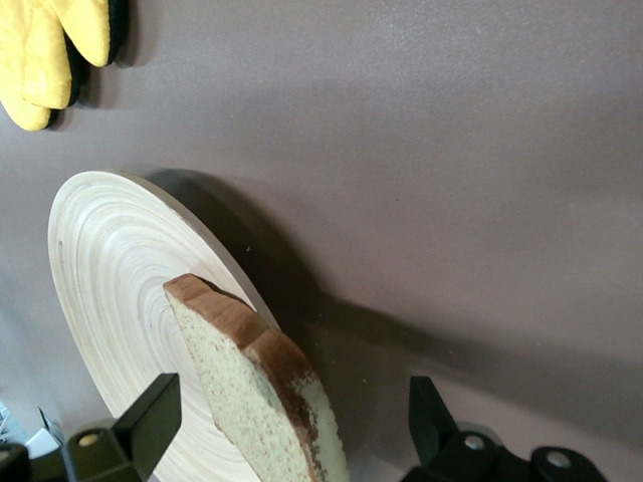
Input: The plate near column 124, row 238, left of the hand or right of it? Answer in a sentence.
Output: The plate near column 124, row 238 is positioned to the gripper's left.
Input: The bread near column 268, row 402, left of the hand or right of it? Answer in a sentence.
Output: The bread near column 268, row 402 is positioned to the gripper's left.
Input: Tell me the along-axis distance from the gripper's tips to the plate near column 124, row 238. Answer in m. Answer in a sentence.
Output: Only counting the approach direction, the plate near column 124, row 238 is forward of the fingertip plane by 0.120 m.
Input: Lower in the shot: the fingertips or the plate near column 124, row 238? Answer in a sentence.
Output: In the shot, the fingertips appear lower than the plate near column 124, row 238.
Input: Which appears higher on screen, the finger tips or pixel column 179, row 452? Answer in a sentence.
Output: The finger tips are higher in the photo.
